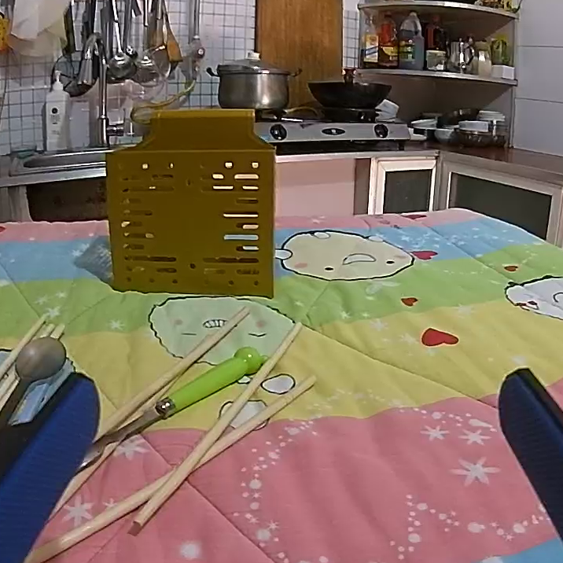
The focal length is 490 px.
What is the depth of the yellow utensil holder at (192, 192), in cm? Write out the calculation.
True size ≈ 15.1 cm
Edge pixels: (107, 202), (274, 202)
Size in the image = 274 - 107 = 167 px
Distance from the camera = focal length × true size / size in the image = 490 × 15.1 / 167 = 44.3 cm
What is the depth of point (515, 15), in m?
1.934
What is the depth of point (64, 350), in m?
0.288
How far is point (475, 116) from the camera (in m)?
2.213
